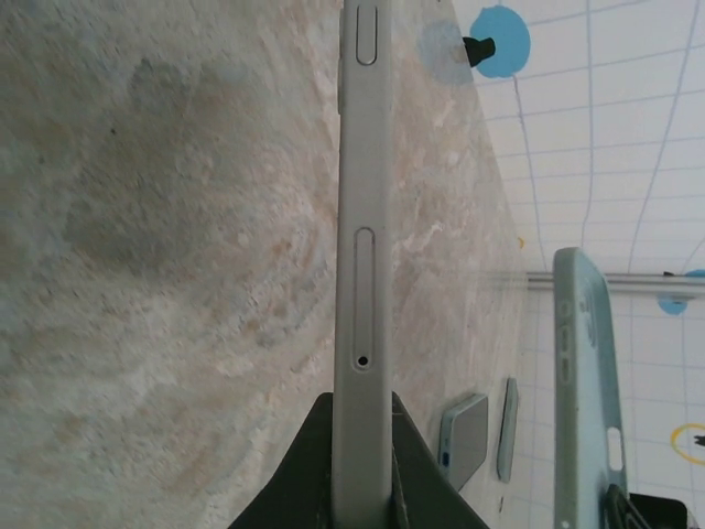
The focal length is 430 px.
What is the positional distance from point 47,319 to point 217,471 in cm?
7.7

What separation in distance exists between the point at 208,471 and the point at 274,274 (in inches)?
2.83

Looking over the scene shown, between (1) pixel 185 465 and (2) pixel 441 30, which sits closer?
(1) pixel 185 465

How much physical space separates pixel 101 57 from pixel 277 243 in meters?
0.083

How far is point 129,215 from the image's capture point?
0.376ft

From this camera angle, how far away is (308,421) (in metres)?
0.078

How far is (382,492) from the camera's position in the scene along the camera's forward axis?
0.213ft

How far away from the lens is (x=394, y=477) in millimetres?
62

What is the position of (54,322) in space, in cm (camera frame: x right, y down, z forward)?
(-6.8, 1.3, 9.9)

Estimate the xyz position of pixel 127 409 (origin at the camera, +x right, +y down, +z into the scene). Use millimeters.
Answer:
(-60, 38, 115)

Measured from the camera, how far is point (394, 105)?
272 millimetres

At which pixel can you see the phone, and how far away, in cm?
[362, 220], 7.3 cm

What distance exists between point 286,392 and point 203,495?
0.162 ft

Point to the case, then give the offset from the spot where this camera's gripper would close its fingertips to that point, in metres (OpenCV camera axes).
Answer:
[590,374], offset (0.120, 0.021, 0.121)

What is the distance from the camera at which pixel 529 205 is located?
2.315 feet

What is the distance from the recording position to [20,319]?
92 millimetres

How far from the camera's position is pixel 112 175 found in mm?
110

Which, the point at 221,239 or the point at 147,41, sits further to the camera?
the point at 221,239

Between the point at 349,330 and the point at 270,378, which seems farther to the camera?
the point at 270,378
